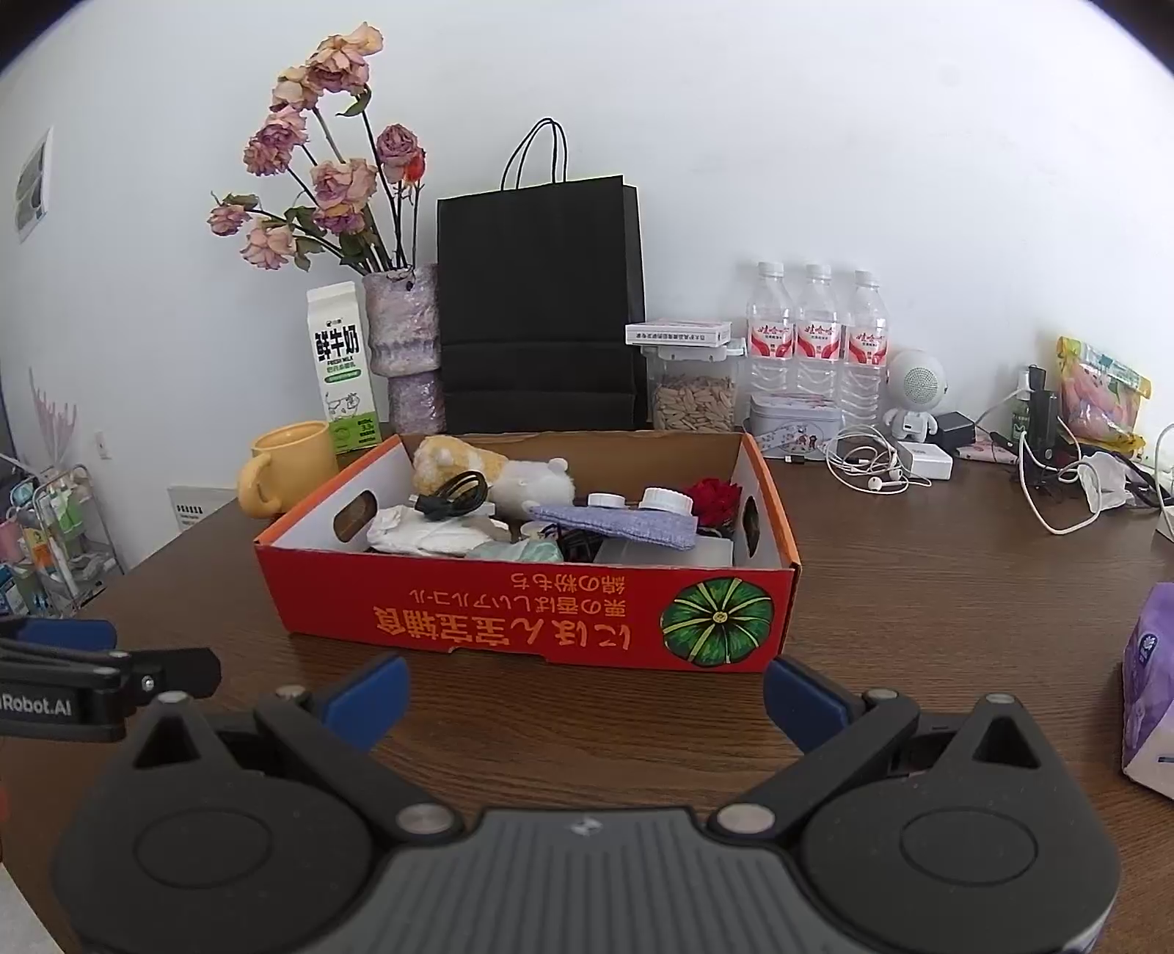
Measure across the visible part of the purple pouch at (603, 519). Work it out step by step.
Physical size ≈ 9.7 cm
Edges: (534, 507), (696, 535)
Size in pixels = √((696 - 534)² + (535 - 507)²) = 164 px
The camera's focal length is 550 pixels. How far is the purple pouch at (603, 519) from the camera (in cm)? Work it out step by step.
Depth = focal length · physical size / size in pixels = 550 · 9.7 / 164 = 32.5 cm
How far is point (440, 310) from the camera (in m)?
0.644
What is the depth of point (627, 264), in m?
0.564
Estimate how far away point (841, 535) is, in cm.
43.0
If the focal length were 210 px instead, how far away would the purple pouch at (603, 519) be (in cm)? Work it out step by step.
Depth = focal length · physical size / size in pixels = 210 · 9.7 / 164 = 12.4 cm
